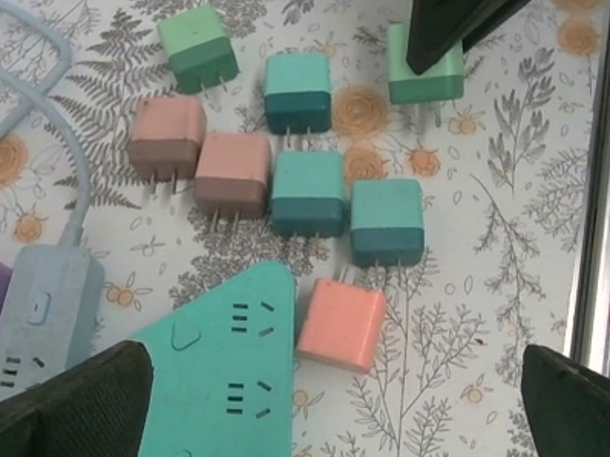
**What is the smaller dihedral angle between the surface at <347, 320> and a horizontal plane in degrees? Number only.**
1

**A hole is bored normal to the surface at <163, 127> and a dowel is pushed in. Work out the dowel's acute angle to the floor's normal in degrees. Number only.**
7

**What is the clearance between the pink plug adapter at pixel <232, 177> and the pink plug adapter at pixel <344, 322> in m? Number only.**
0.06

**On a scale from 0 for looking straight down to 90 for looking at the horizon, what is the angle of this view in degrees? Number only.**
24

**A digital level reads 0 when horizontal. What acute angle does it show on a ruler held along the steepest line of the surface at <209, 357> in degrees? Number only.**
9

